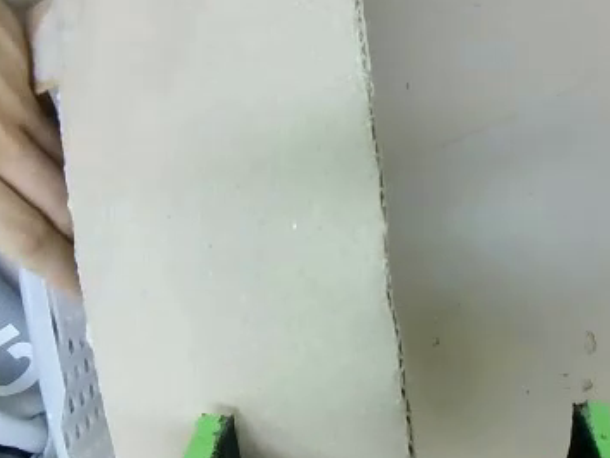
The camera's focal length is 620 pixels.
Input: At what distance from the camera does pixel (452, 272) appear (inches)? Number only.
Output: 11.2
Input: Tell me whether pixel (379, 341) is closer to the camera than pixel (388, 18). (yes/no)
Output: Yes.
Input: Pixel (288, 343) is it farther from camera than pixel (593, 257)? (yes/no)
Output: No.
